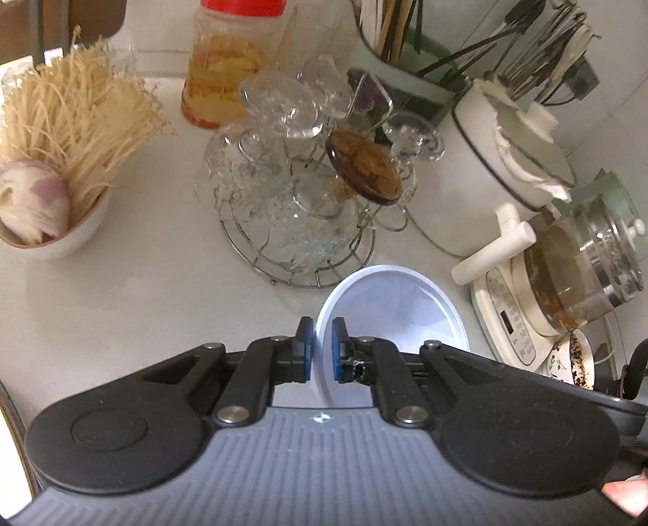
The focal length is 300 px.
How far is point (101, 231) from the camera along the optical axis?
8.63 inches

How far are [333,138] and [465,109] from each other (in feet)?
0.69

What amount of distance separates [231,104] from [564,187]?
38.6cm

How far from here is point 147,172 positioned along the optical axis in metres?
0.27

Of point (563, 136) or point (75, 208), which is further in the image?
point (563, 136)

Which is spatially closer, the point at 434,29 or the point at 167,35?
the point at 167,35

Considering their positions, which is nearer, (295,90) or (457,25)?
(295,90)

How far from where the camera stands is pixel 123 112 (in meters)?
0.17

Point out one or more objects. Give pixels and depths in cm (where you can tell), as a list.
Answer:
- small patterned dish (575, 360)
- handle (496, 251): 28.4 cm
- white bowl (399, 311): 20.1 cm
- red-lidded jar (226, 68): 27.7 cm

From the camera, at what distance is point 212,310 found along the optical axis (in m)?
0.23

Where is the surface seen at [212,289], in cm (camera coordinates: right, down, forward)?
(-9.3, 2.9, 24.2)

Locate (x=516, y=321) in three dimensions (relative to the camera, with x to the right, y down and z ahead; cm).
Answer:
(25.0, 8.6, 33.4)

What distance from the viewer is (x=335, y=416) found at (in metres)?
0.06

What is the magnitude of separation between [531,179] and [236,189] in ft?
0.91

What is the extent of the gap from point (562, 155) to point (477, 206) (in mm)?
148

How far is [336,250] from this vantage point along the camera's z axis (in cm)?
22.9

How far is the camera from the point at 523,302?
0.35 m

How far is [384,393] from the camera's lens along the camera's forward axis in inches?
2.74
